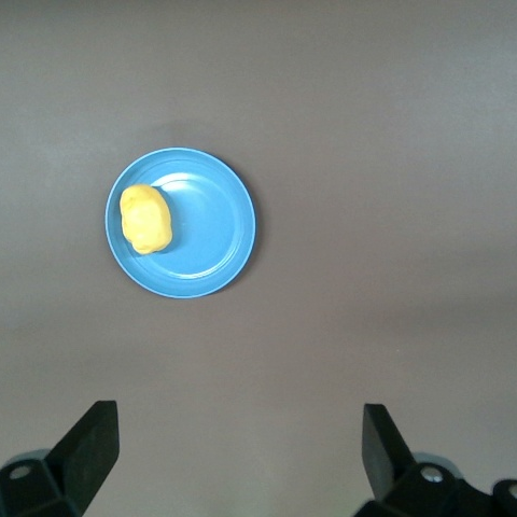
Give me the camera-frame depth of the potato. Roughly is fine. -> 52 cm
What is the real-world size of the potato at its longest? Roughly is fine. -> 9 cm
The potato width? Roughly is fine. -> 6 cm
